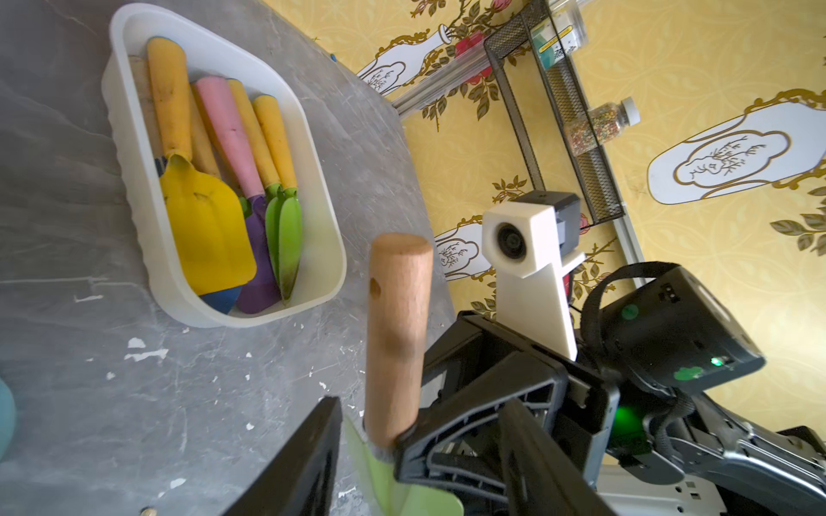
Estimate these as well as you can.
In cm, what is the displacement from the camera's optical center to the shovel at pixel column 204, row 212? Use the axes x right, y up, z forward. -> (-15.7, 2.7, 21.6)
